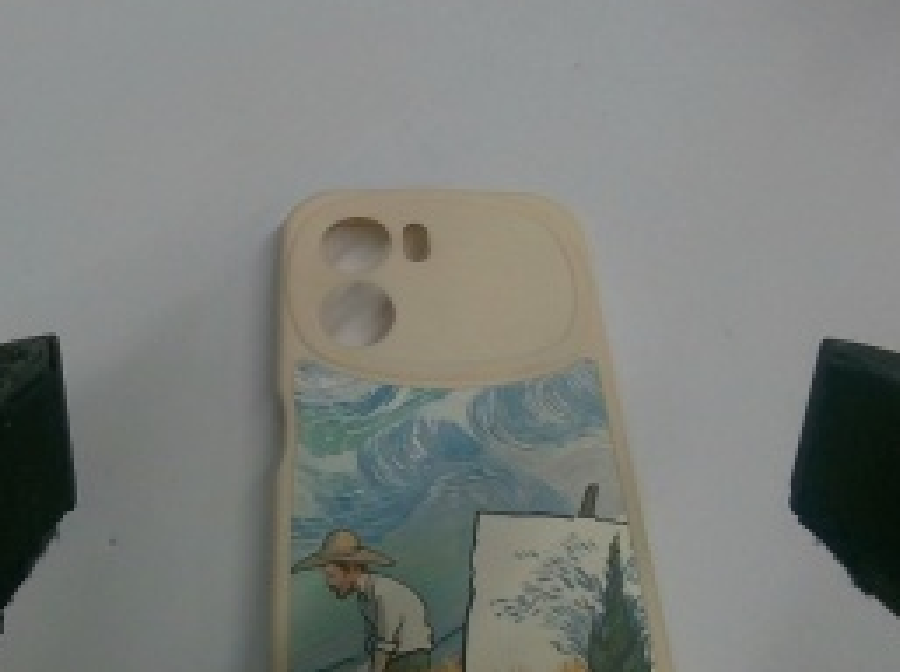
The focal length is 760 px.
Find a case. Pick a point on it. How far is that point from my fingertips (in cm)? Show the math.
Where the fingertips would meet: pixel (433, 358), depth ≈ 11.2 cm
Case: pixel (457, 488), depth ≈ 16.7 cm
Ahead = object depth - fingertip depth = 16.7 - 11.2 = 5.5 cm
Right of the fingertips ≈ 1.0 cm
Down from the fingertips ≈ 3.2 cm
Total distance = √(ahead² + right² + down²) = √(5.5² + 1.0² + 3.2²) = 6.4 cm
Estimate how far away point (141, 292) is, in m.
0.201
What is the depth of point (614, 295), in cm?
20.9
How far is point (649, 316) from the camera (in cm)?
20.6
